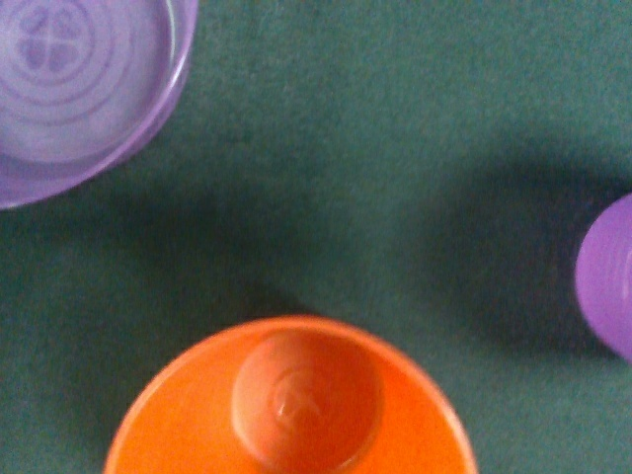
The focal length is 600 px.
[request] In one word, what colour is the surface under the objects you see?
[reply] Green
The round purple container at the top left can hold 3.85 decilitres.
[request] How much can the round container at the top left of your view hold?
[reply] 3.85 decilitres
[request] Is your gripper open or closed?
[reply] I can't tell, because no part of my gripper is visible in this view.
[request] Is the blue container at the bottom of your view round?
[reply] Round, but it's orange, not blue.
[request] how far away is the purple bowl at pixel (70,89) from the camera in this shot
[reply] The range from the camera to the purple bowl at pixel (70,89) is 20.6 cm.
